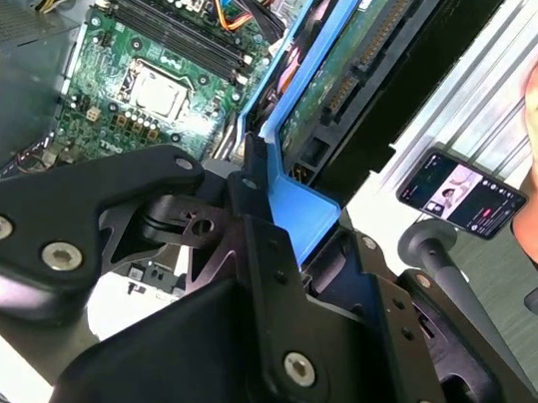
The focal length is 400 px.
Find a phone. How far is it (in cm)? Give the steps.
Pixel: (447, 189)
Endpoints: (449, 222), (475, 169)
Size in pixels = √((475 - 449)² + (222 - 169)²) = 59 px
Real size ≈ 7.8 cm
Distance from the camera = focal length × real size / size in pixels = 400 × 7.8 / 59 = 52.9 cm
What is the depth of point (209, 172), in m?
0.12
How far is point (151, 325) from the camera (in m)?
0.07
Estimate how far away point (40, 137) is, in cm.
43.7
